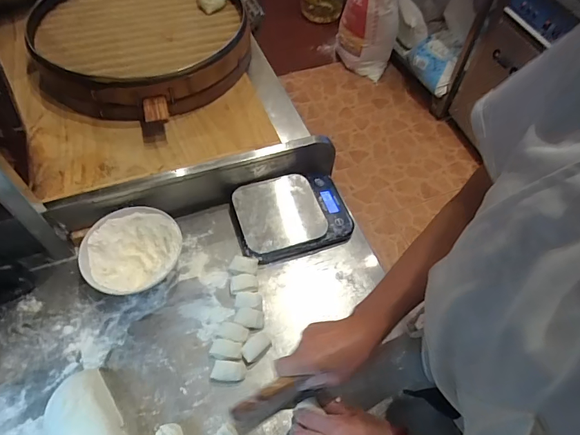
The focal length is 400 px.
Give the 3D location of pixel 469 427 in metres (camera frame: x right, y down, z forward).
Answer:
(0.146, 0.171, 0.322)

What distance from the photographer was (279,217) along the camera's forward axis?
0.684 metres

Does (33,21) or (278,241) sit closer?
(278,241)

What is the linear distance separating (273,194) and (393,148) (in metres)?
1.199

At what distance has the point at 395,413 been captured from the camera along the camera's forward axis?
0.573 metres

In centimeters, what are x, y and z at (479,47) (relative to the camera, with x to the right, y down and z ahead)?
(67.0, -59.9, 139.6)

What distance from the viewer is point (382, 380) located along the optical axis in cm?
57.8

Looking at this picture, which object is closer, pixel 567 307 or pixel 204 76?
pixel 567 307

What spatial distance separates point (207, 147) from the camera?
0.810m

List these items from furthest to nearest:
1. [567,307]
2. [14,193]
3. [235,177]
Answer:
[235,177], [14,193], [567,307]

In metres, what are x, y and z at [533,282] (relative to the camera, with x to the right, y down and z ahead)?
(0.161, 0.043, 0.261)

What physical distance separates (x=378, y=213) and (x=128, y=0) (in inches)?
43.04

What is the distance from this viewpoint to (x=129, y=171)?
29.27 inches

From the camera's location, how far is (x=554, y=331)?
0.245 meters

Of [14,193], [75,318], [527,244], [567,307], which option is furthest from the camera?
[75,318]

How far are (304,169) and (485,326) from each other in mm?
494

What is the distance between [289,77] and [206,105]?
49.53 inches

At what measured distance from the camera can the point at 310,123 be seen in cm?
181.5

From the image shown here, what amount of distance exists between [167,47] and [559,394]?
3.009 ft

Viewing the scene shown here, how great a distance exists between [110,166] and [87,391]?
424 mm

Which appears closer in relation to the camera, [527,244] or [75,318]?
[527,244]

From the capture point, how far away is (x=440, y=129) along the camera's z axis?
1796mm

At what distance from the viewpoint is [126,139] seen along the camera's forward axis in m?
0.800
